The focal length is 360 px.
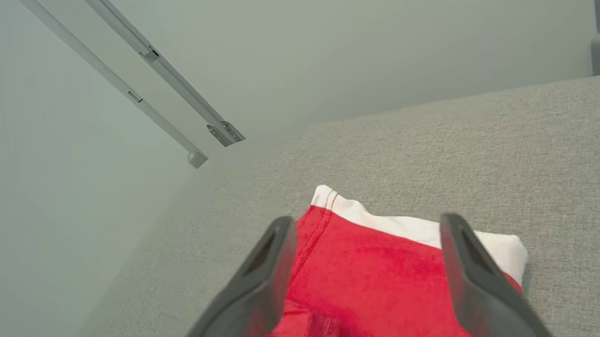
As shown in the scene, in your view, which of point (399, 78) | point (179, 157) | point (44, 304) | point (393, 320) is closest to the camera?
point (393, 320)

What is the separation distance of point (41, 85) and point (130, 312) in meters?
0.711

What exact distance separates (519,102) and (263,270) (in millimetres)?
336

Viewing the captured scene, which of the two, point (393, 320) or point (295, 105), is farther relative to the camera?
point (295, 105)

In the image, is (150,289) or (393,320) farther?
(150,289)

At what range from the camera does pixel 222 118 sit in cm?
118.5

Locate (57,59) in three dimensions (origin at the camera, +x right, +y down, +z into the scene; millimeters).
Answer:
(-578, -261, 983)

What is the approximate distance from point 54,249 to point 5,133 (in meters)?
0.273

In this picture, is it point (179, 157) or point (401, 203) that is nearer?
point (401, 203)

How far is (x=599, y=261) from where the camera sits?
18.6 cm

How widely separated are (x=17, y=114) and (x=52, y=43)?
20.0cm

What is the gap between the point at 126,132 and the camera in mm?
1053

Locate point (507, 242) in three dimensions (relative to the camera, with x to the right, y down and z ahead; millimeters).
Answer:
(117, 42, 191)

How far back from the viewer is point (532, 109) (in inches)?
12.18

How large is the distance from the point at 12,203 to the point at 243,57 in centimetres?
59.3

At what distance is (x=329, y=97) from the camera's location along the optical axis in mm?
879

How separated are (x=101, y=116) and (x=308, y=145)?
740mm

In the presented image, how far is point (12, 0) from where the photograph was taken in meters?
0.942

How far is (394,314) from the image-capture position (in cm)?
19.5

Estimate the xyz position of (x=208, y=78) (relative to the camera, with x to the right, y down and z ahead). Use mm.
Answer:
(-240, -239, 1053)

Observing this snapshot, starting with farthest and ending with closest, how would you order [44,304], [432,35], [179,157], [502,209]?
1. [179,157]
2. [44,304]
3. [432,35]
4. [502,209]

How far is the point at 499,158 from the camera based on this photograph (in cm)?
28.4

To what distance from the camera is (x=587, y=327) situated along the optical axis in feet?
0.554
